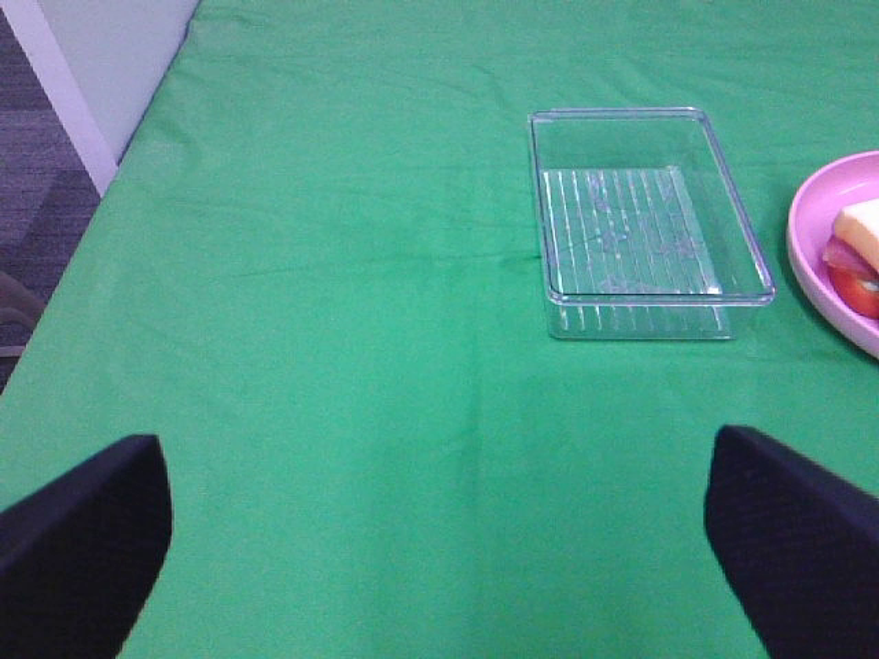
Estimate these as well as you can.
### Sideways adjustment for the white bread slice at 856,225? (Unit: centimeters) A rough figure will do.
Roughly 28 cm to the right.

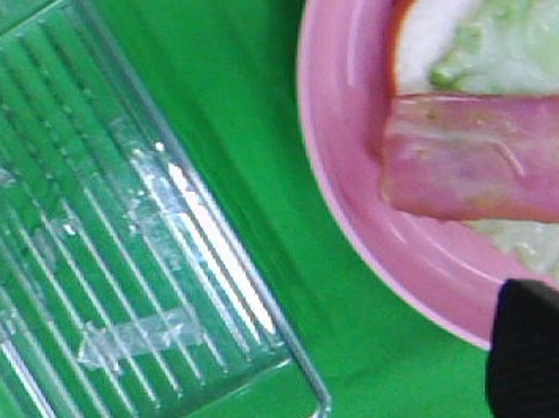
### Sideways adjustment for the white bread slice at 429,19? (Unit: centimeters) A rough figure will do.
Roughly 9 cm to the right.

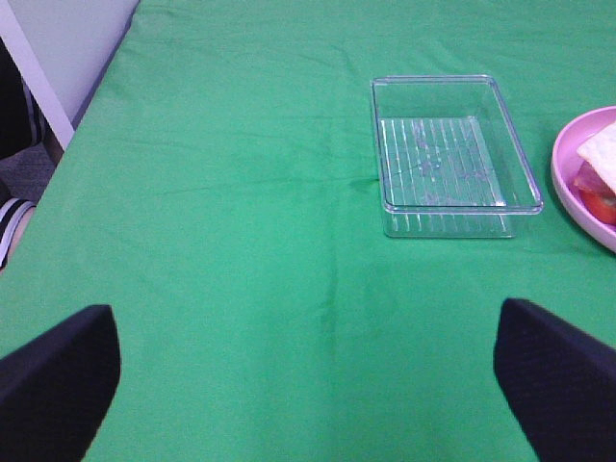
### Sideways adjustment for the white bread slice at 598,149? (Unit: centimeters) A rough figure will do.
Roughly 28 cm to the right.

